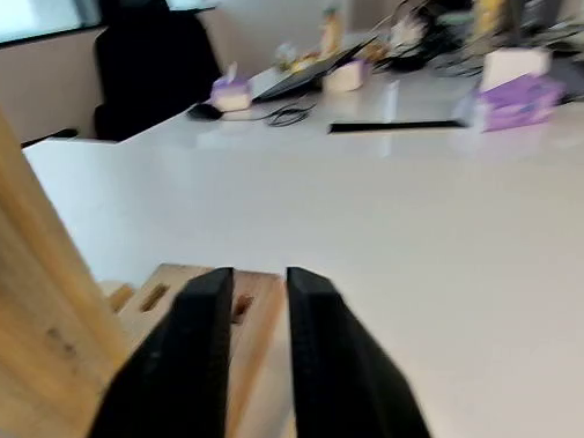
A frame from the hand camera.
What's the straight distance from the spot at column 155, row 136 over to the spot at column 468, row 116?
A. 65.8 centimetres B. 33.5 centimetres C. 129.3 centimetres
A
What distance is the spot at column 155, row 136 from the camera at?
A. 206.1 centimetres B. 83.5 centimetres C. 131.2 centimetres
B
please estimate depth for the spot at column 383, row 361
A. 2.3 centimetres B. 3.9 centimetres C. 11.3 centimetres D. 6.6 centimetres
D
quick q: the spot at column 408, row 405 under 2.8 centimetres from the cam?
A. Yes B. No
B
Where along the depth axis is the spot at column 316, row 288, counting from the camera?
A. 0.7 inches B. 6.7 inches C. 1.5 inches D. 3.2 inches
D
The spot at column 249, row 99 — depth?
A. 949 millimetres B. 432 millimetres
A
